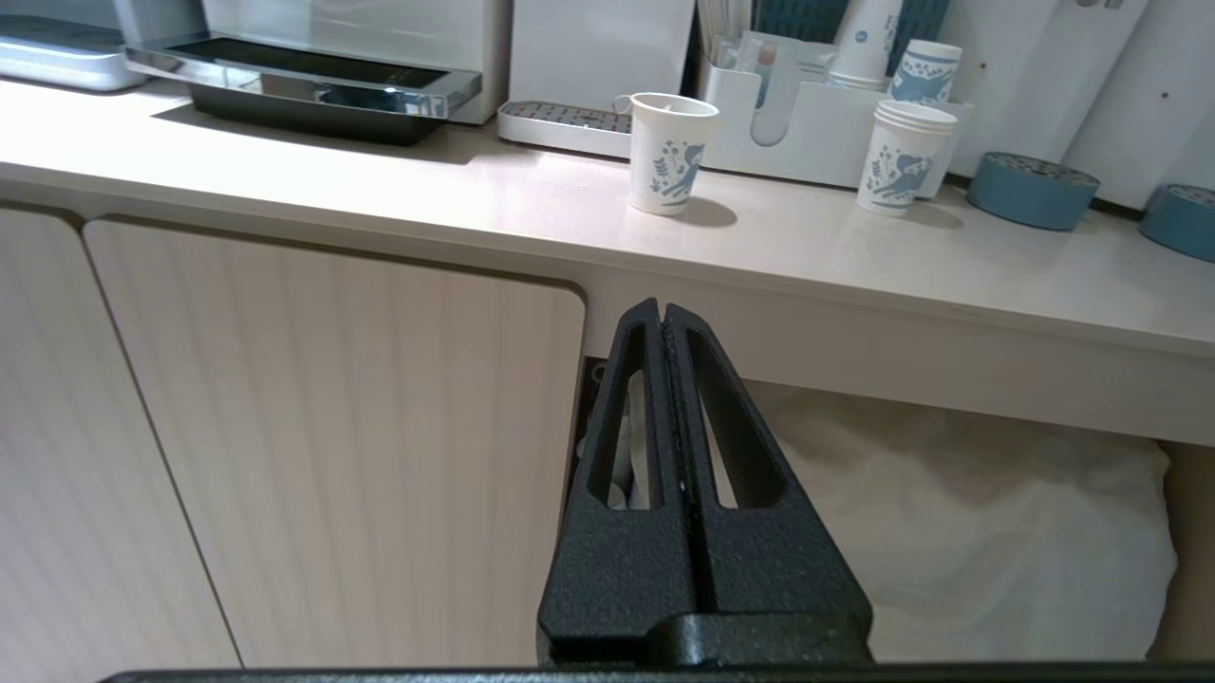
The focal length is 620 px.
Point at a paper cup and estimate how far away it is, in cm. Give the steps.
Location: (922, 82)
Edges: (917, 102), (932, 43)
Span in the image = √((932 − 917)² + (102 − 43)²) = 61 px
True span ≈ 5.9 cm
Distance = focal length × true span ÷ span in the image = 620 × 5.9 ÷ 61 = 60.0 cm
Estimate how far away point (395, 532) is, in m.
0.656
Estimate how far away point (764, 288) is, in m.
0.483
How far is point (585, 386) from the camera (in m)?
0.561
